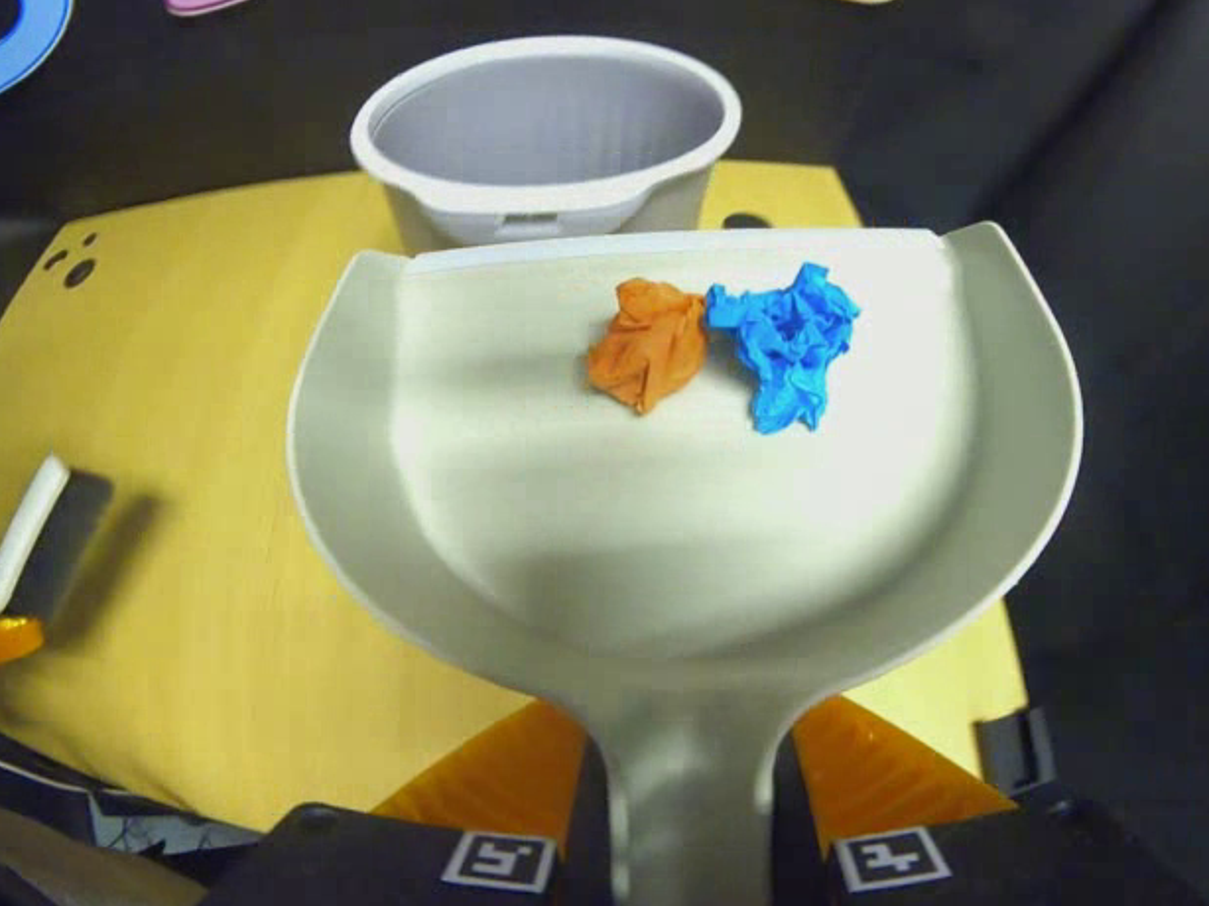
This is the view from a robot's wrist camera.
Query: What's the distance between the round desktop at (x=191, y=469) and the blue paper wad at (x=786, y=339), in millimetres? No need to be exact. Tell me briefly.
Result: Around 462 mm, point to point.
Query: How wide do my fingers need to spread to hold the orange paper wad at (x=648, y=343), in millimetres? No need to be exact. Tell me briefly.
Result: I'd say 31 mm.
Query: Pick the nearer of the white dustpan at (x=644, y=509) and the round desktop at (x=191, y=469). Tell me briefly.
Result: It's the white dustpan.
